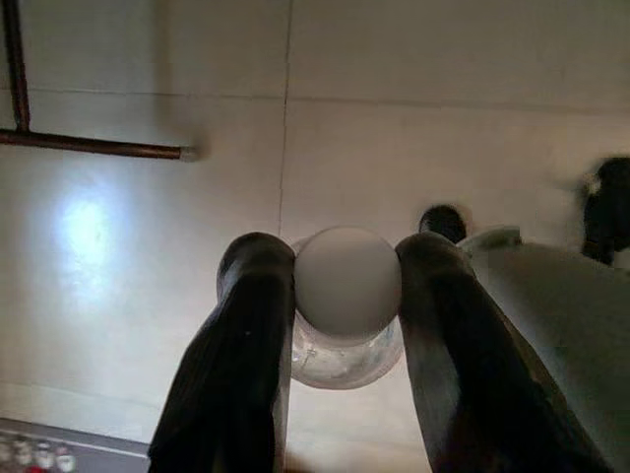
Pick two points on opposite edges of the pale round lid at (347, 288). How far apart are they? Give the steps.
Actual span ~ 2.5 cm
Edges: (347, 228), (347, 339)
Apparent span = 339 - 228 = 111 px
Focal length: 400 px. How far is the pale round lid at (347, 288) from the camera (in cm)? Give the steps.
Distance = focal length * actual span / apparent span = 400 * 2.5 / 111 = 9.0 cm
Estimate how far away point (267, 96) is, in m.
0.651
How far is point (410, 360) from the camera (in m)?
0.086
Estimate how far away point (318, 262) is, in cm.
9.3
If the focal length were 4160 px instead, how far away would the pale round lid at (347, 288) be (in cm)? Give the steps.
Distance = focal length * actual span / apparent span = 4160 * 2.5 / 111 = 93.7 cm
